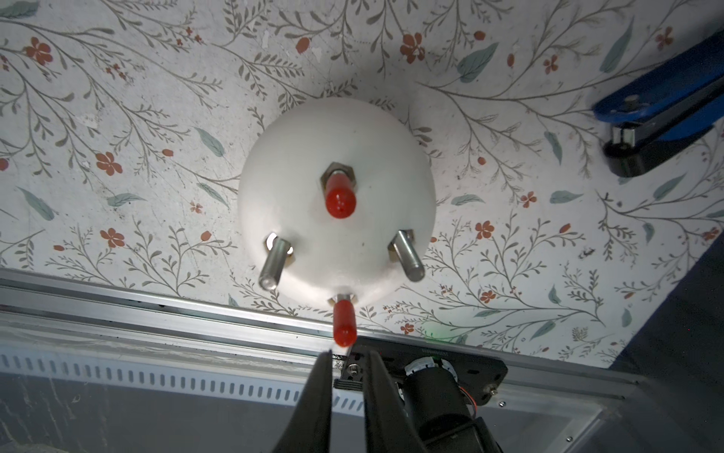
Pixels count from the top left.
what depth is the spot at column 449, row 325 at
Answer: 28.7 cm
What's the depth to the white dome at column 297, row 188?
Answer: 10.7 cm
Estimate how far from the lens the spot at column 176, row 88 is.
Answer: 18.5 cm
